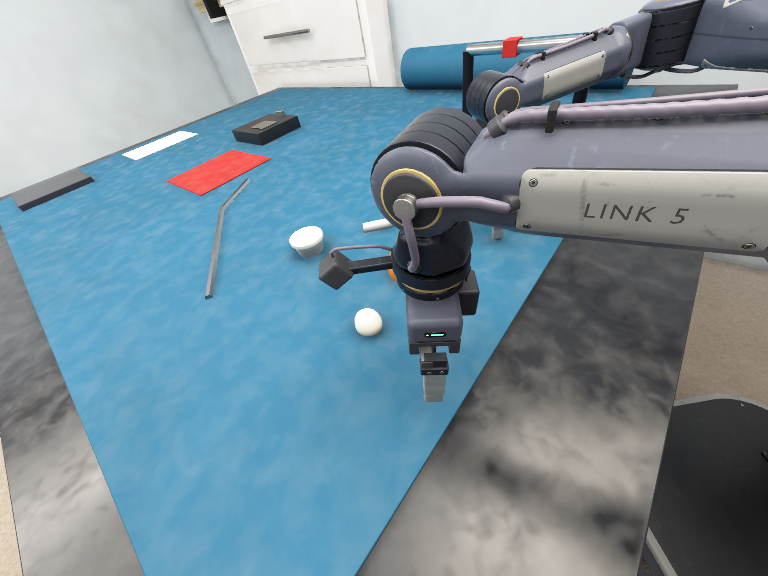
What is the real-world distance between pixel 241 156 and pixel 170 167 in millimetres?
347

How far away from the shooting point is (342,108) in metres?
1.527

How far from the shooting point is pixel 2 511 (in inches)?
46.01

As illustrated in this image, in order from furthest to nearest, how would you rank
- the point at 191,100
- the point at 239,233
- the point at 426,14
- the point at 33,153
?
the point at 191,100 > the point at 33,153 > the point at 426,14 > the point at 239,233

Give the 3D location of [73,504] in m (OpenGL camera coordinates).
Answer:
(-0.400, -0.279, -0.396)

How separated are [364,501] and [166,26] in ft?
12.191

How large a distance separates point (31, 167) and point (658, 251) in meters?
3.606

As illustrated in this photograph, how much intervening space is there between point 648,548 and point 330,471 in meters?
0.765

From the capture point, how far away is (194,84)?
282.3 cm

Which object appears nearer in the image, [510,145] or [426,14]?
[510,145]

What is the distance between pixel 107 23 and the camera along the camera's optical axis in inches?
90.28

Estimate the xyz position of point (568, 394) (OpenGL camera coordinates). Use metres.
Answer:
(0.233, -0.135, -0.389)

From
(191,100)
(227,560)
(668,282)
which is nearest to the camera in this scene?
(227,560)

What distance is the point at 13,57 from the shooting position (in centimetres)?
203.1

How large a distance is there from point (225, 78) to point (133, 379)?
3.432 meters

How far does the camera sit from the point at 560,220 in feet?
0.537

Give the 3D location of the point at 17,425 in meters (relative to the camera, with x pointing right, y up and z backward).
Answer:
(-0.596, -0.224, -0.499)

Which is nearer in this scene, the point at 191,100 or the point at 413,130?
the point at 413,130

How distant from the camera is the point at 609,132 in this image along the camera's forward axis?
0.143 m

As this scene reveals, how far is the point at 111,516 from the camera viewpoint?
0.378 meters

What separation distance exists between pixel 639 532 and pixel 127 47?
12.327 feet

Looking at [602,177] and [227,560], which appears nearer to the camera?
[602,177]

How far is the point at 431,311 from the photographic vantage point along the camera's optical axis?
0.859 ft
